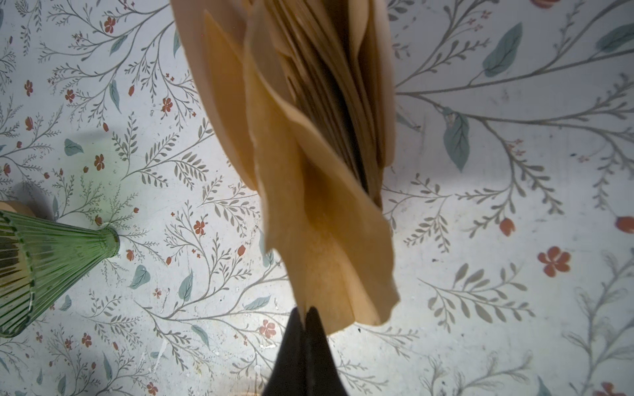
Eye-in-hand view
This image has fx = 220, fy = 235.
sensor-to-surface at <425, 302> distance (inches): 6.2
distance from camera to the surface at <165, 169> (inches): 8.6
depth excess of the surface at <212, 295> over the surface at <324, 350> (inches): 5.6
